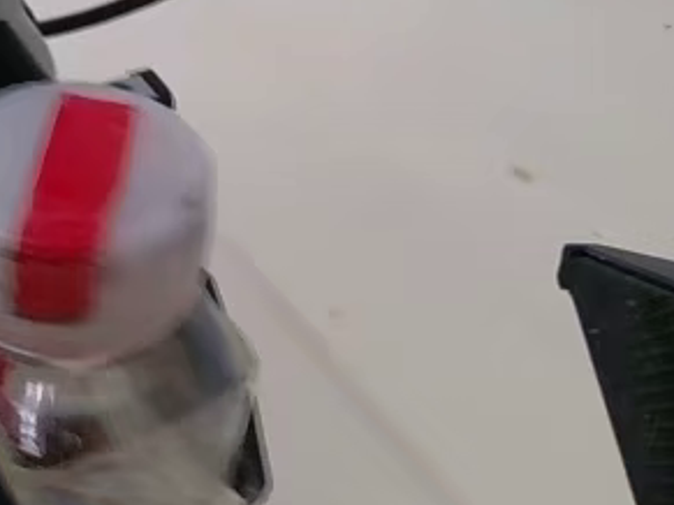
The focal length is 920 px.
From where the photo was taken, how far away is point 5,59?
0.174 metres

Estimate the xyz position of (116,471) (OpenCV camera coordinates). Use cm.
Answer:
(-3.3, 3.3, 13.6)

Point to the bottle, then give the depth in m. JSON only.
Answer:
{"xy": [79, 334], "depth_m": 0.121}

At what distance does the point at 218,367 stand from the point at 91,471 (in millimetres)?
26

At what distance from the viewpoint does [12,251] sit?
0.115 meters

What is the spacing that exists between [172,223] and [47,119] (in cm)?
2.9

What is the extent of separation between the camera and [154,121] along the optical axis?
139 millimetres

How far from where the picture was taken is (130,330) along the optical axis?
0.125m

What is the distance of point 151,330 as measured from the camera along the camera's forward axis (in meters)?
0.129

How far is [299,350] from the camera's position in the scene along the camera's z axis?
30.9 centimetres

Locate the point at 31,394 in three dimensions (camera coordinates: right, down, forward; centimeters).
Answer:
(-4.4, 2.1, 12.6)

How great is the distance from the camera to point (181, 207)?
12.5 centimetres

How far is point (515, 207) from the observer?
384 mm
